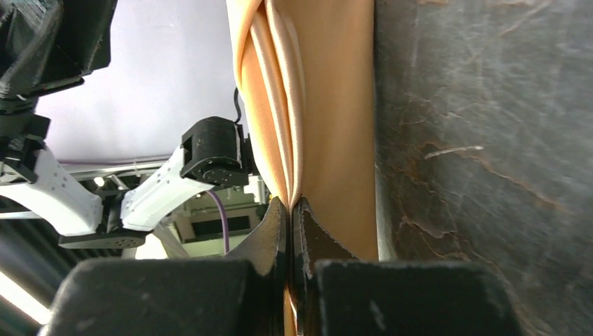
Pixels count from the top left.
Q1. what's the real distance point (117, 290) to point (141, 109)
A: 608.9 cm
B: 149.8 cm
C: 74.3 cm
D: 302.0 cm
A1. C

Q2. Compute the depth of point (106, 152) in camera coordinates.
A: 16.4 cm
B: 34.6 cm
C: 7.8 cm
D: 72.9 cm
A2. D

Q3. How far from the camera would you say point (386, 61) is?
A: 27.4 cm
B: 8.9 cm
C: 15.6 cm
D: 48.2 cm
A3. C

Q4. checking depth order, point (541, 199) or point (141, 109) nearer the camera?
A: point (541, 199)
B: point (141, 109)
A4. A

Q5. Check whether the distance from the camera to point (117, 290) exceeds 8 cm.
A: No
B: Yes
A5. A

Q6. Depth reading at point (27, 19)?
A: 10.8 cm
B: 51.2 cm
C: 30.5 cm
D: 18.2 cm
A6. D

